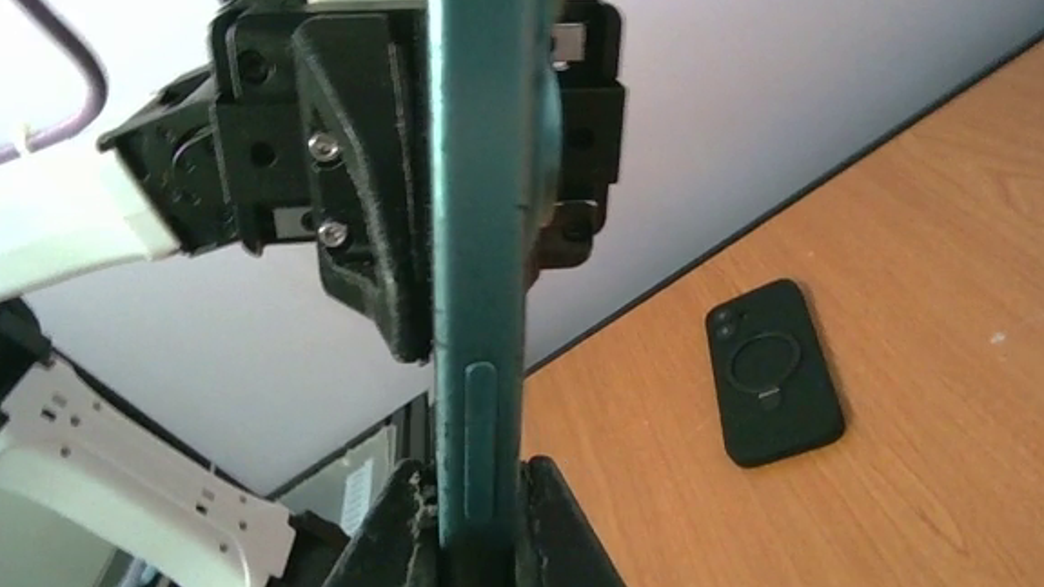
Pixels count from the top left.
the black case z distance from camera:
46 centimeters
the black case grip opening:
7 centimeters
